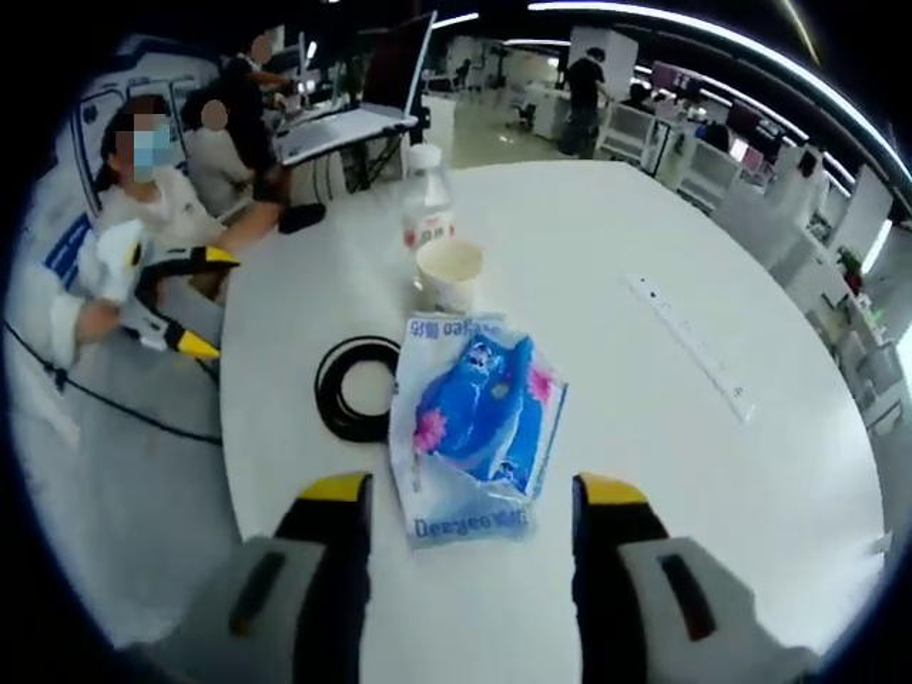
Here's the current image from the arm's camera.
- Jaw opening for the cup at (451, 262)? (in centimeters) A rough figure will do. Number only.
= 6
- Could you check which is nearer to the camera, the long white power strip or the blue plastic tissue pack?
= blue plastic tissue pack
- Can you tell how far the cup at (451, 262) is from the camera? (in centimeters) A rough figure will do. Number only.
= 29
